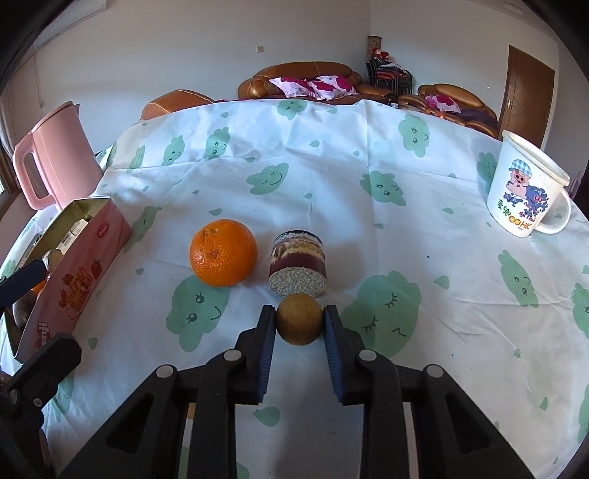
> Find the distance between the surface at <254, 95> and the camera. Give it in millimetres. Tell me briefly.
1958 mm or so.
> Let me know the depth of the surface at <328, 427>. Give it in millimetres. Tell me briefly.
87 mm from the camera.
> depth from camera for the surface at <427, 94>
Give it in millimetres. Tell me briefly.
The surface at <427, 94> sits about 2413 mm away.
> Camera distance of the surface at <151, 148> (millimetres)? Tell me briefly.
Estimated at 320 mm.
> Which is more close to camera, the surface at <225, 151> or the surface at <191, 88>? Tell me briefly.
That would be the surface at <225, 151>.
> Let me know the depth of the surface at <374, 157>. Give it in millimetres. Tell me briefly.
Maybe 258 mm.
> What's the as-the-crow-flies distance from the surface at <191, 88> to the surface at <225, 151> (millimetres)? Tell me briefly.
Best guess: 2371 mm.
